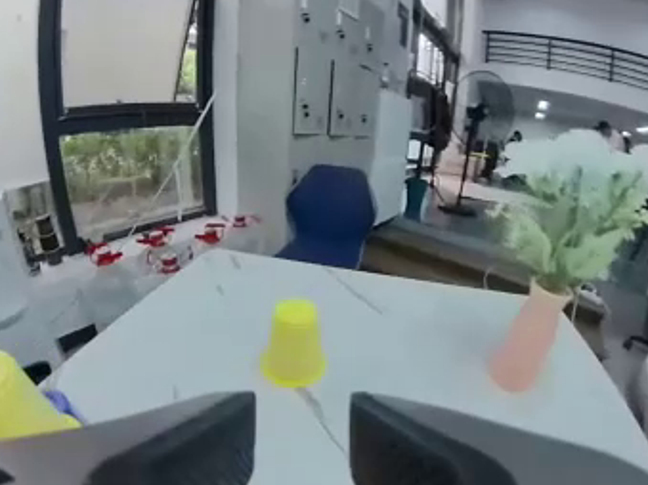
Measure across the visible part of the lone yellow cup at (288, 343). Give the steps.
True span ≈ 5.3 cm
Edge pixels: (268, 343), (320, 343)
Apparent span = 320 − 268 = 52 px
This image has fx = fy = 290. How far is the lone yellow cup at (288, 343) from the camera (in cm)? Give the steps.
Depth = focal length × true span / apparent span = 290 × 5.3 / 52 = 29.6 cm
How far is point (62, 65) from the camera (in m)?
1.027
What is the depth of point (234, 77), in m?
1.486
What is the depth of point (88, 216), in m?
1.461
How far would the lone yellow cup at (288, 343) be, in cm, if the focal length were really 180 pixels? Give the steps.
Depth = focal length × true span / apparent span = 180 × 5.3 / 52 = 18.3 cm
